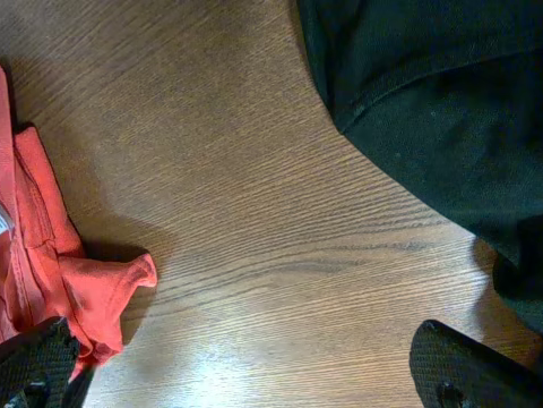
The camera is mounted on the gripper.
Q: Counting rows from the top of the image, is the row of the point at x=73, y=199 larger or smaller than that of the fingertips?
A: smaller
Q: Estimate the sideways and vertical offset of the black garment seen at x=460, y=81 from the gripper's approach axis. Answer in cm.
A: 9.3 right, 5.4 up
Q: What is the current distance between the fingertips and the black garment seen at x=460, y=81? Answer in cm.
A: 14.2
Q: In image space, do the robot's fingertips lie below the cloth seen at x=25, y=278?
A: yes
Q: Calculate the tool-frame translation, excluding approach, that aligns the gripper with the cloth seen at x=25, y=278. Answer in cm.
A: 16.3 left, 9.3 down
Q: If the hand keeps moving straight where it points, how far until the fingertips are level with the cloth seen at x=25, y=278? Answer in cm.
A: 15.1
